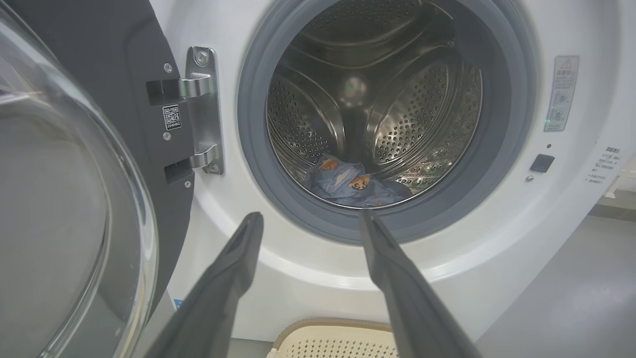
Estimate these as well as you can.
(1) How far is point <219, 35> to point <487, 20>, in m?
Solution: 0.254 m
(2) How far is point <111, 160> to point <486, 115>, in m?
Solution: 0.389 m
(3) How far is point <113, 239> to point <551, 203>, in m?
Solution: 0.465 m
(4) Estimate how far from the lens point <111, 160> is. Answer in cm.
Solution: 11.7 cm
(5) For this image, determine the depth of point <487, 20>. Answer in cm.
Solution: 21.6 cm
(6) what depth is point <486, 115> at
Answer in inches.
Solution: 12.3 in
